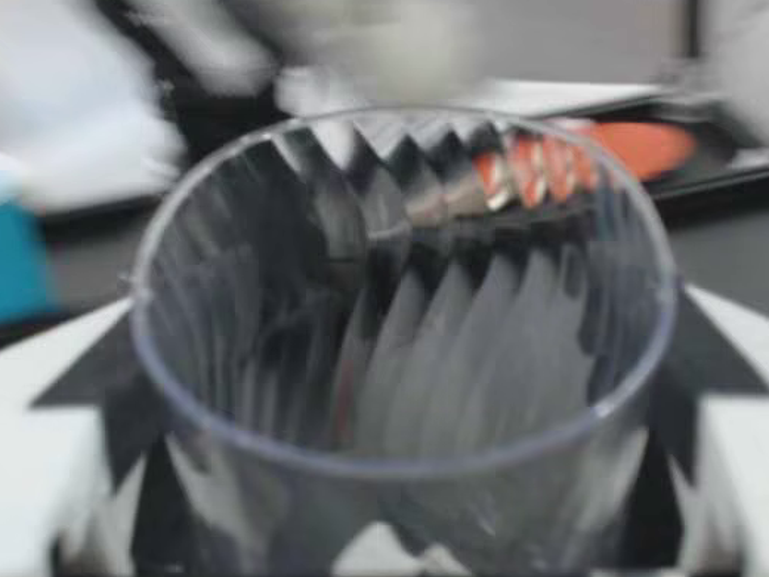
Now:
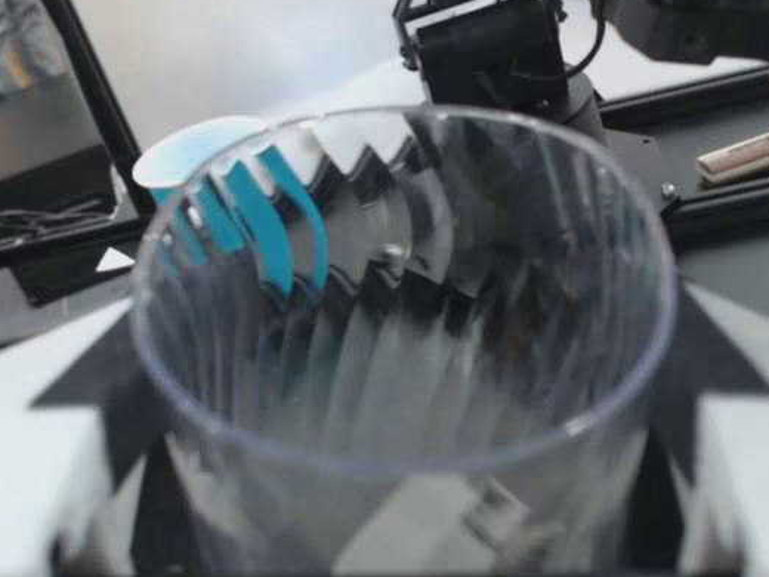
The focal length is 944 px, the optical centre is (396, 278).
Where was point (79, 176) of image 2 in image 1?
out of view
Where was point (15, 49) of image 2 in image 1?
out of view
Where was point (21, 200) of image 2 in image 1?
out of view
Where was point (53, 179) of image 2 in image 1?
out of view
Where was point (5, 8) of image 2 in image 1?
out of view
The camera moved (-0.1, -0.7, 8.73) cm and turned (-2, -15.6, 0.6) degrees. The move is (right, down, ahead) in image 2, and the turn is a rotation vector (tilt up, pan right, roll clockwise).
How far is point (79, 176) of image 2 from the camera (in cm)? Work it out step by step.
Match in image 1: out of view, so can't triangulate
Depth by eye ≈ 212.7 cm
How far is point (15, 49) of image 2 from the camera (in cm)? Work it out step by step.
Match in image 1: out of view, so can't triangulate
Depth by eye ≈ 289.2 cm
